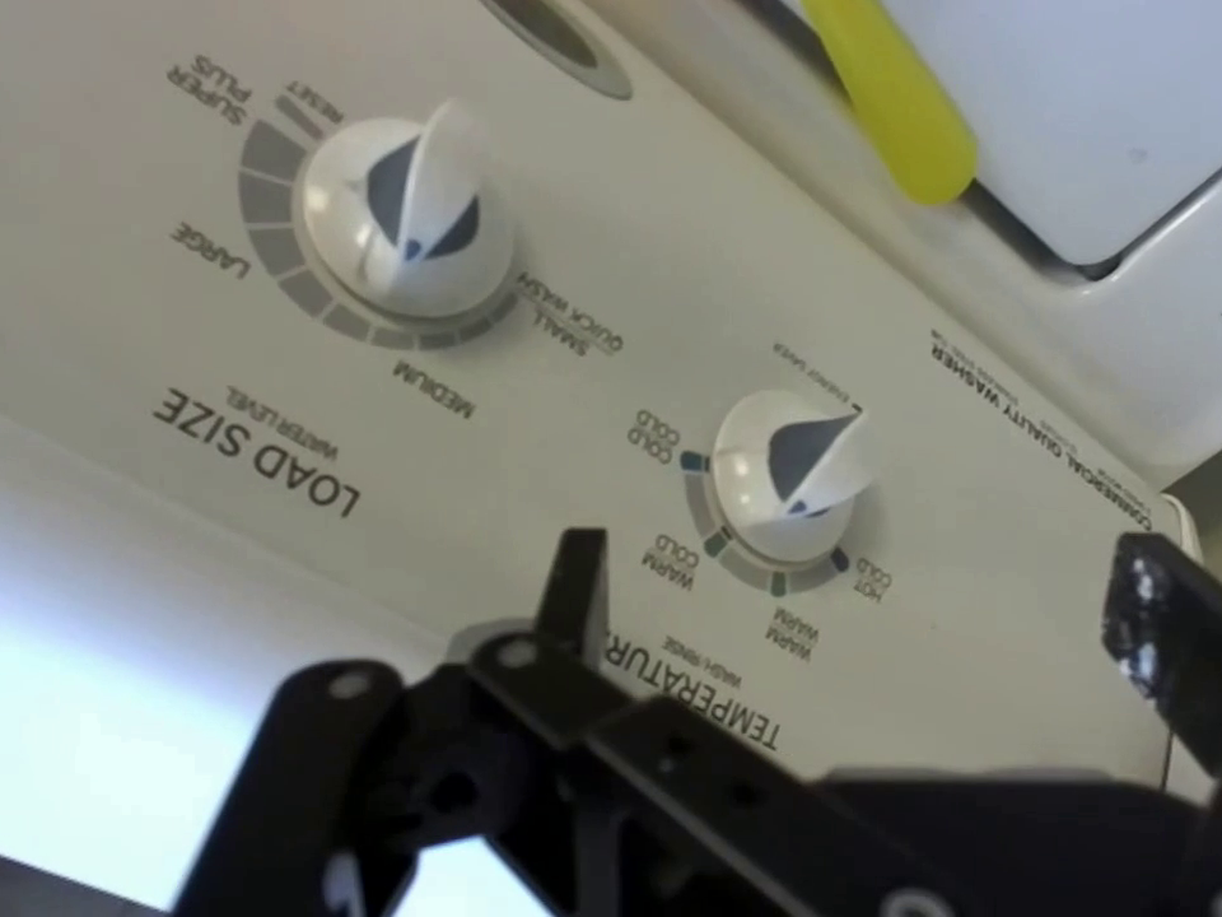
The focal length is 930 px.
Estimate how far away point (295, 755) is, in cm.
9.5
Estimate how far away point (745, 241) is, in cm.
22.6
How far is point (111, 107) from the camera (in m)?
0.156
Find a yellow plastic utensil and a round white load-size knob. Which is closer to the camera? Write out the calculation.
Yellow plastic utensil: pixel (917, 129), depth ≈ 25.7 cm
Round white load-size knob: pixel (407, 220), depth ≈ 15.5 cm
Depths: 15.5 < 25.7
Closer: round white load-size knob
